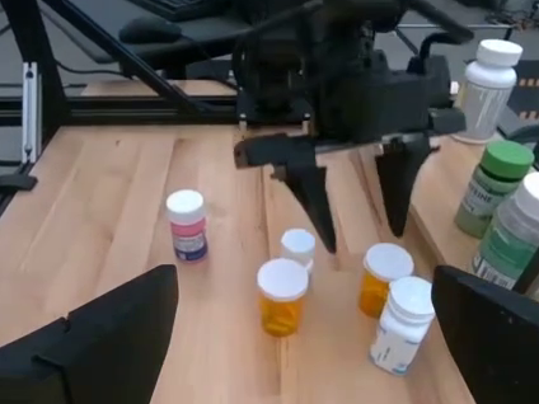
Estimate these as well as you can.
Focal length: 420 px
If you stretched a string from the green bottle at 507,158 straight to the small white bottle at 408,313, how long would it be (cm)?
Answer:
about 19.0 cm
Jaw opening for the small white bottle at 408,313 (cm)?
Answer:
about 3.8 cm
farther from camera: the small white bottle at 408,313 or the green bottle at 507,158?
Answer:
the green bottle
